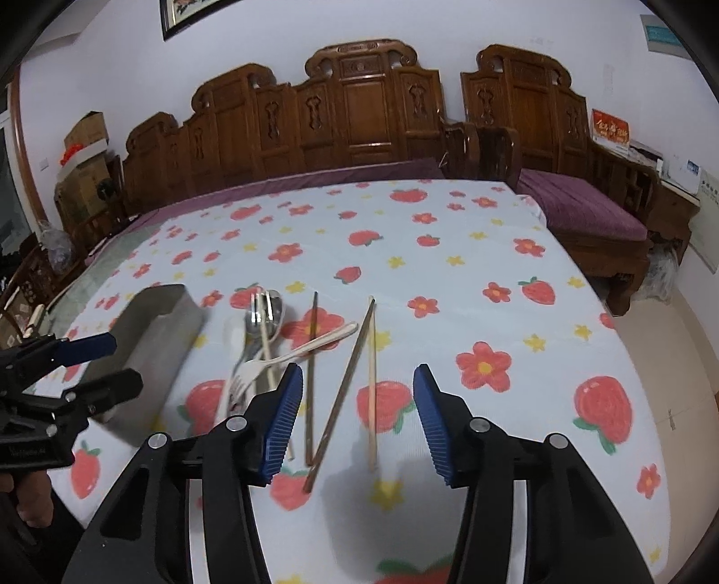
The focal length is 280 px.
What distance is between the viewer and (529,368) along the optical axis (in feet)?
0.730

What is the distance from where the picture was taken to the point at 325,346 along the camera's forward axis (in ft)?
0.914

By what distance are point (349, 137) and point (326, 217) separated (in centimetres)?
85.6

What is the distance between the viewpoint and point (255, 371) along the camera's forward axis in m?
0.235

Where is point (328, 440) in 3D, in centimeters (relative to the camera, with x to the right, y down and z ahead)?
(-2.4, 11.1, 20.4)

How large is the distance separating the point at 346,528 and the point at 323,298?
0.828ft

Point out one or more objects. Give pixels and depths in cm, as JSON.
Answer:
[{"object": "chopsticks", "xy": [354, 359], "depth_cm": 26.2}]

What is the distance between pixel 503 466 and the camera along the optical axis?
0.055 metres

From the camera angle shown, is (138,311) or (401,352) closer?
(401,352)

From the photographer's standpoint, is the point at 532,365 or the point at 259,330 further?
the point at 259,330

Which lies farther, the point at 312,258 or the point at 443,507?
the point at 312,258

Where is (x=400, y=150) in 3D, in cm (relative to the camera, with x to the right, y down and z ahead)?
(19.2, -69.3, 111.0)

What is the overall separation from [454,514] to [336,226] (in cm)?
45.0

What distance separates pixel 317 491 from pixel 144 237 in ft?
2.947

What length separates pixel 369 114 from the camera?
1.051 metres

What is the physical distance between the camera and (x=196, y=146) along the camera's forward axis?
120.6 cm

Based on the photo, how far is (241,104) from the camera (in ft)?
3.511

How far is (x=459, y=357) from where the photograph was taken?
247mm
